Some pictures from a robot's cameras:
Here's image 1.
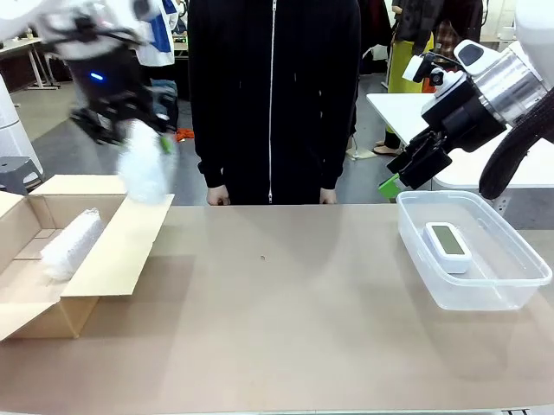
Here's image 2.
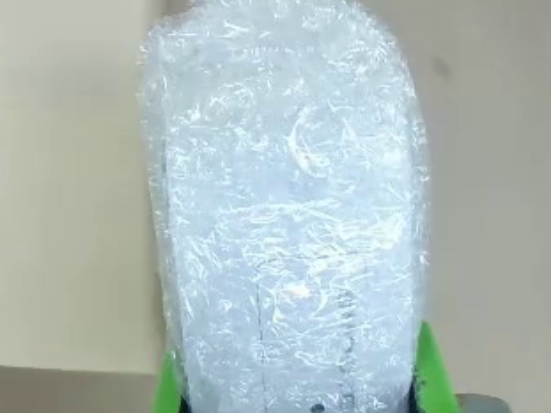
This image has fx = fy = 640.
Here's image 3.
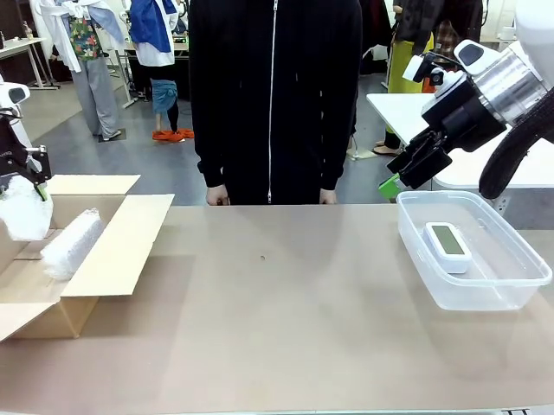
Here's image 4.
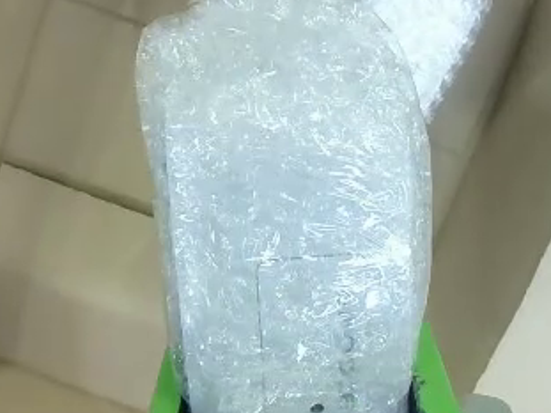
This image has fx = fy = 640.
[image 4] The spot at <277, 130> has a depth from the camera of 0.112 meters.
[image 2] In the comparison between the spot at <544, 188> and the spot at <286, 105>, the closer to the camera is the spot at <286, 105>.
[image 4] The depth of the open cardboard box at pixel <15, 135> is 0.329 meters.
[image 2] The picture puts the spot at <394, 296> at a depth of 0.119 meters.
